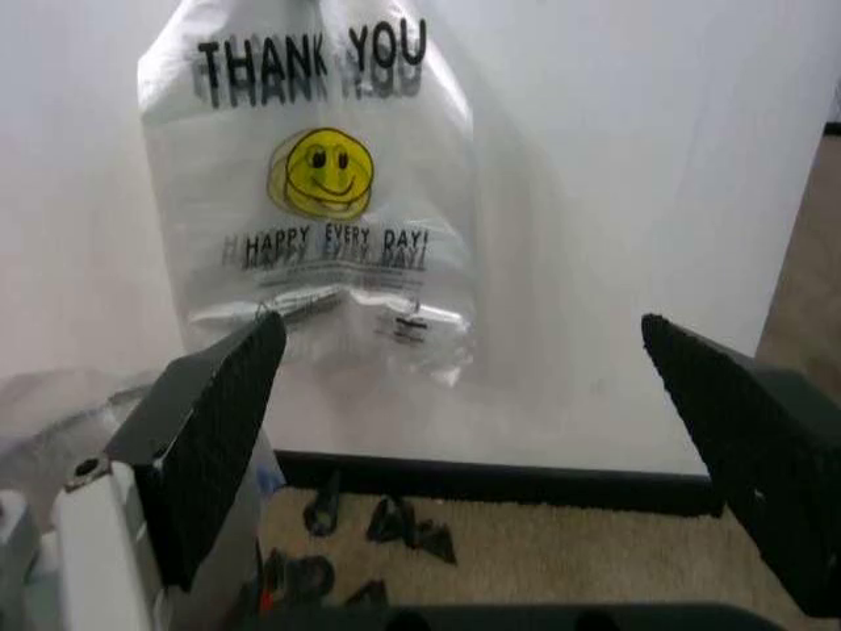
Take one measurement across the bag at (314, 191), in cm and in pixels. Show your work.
Actual size: about 31.2 cm
Opposite edges: (157, 191), (475, 191)
Apparent size = 475 - 157 = 318 px
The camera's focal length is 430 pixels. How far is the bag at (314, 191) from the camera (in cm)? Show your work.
Depth = focal length * actual size / apparent size = 430 * 31.2 / 318 = 42.2 cm
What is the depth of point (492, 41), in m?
0.42
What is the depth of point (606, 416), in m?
0.56
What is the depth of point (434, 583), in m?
0.54
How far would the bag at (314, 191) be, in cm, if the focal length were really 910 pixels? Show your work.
Depth = focal length * actual size / apparent size = 910 * 31.2 / 318 = 89.3 cm
